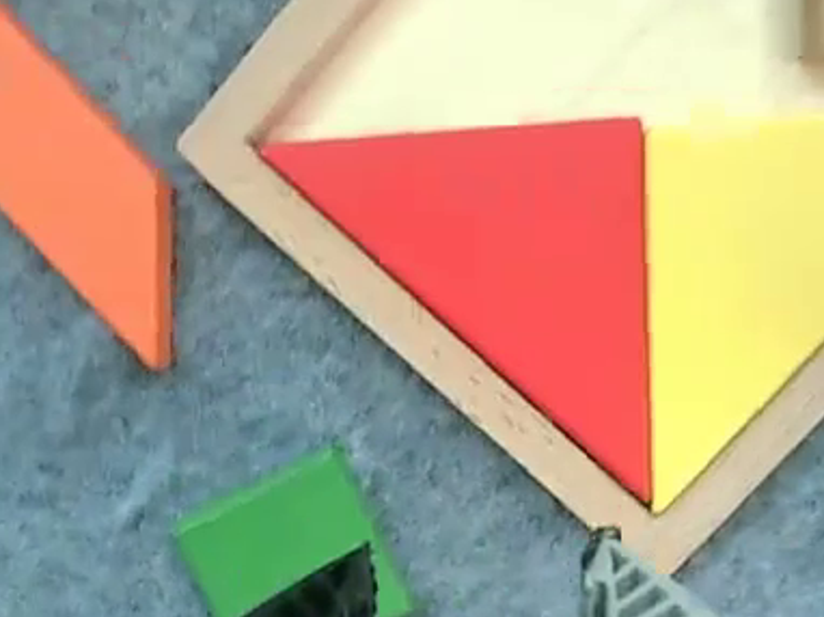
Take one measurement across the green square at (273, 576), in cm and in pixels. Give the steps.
Actual span ≈ 3.7 cm
Opposite edges: (208, 607), (379, 528)
Span in the image = √((379 - 208)² + (607 - 528)²) = 188 px
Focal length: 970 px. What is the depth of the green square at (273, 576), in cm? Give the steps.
Distance from the camera = focal length × actual span / span in the image = 970 × 3.7 / 188 = 19.1 cm
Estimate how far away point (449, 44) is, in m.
0.18
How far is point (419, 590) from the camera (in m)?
0.19
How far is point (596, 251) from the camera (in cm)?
17.5
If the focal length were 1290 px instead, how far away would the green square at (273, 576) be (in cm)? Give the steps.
Distance from the camera = focal length × actual span / span in the image = 1290 × 3.7 / 188 = 25.4 cm
